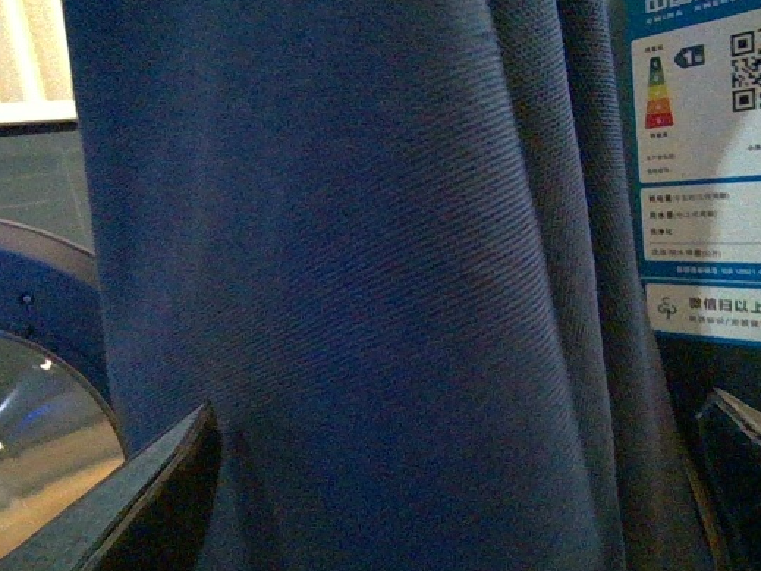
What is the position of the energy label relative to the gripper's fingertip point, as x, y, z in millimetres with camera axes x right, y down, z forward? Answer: (104, -69, 92)
